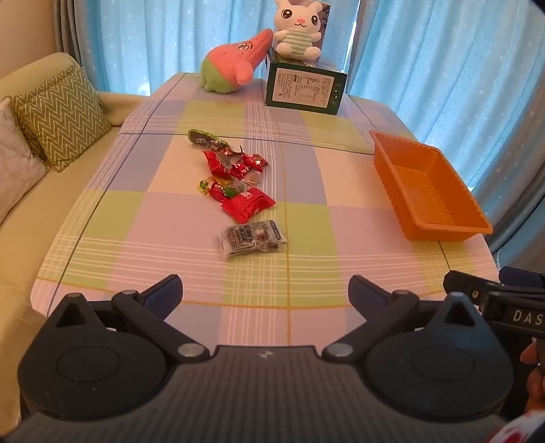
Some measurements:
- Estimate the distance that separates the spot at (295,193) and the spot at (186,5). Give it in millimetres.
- It's about 941 mm.
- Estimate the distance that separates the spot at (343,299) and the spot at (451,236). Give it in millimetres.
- It's about 249 mm.
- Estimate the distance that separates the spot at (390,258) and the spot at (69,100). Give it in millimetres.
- It's about 1281 mm.
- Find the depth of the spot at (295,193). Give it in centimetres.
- That's 42.4 cm.
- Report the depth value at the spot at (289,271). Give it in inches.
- Roughly 12.7 in from the viewpoint.
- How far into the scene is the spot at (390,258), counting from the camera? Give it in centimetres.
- I'd say 35.7 cm.
